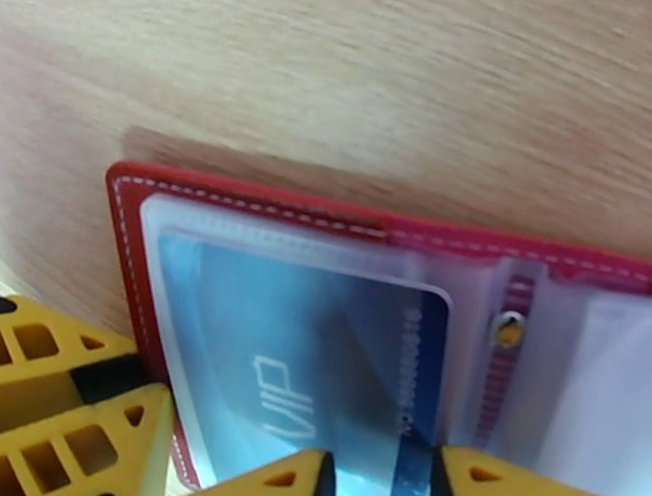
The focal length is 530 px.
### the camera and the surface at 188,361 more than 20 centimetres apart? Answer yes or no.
no

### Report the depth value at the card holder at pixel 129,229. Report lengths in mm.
101 millimetres

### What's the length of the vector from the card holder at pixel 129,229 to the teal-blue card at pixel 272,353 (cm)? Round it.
4 centimetres

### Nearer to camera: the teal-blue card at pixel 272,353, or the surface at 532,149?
the surface at 532,149

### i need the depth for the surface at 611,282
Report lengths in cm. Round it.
7 centimetres

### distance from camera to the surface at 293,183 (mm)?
89 millimetres

